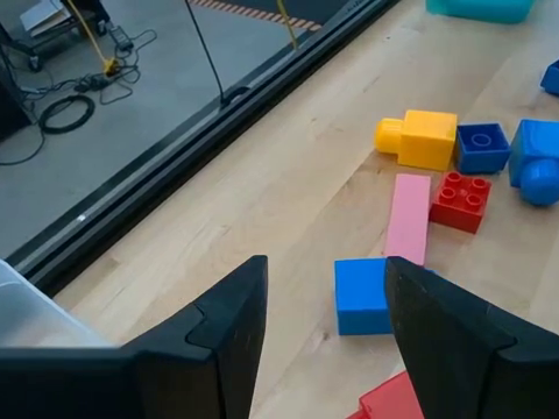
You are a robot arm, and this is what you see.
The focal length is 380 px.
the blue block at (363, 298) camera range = 19.3 cm
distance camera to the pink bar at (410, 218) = 24.1 cm
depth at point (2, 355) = 3.6 cm
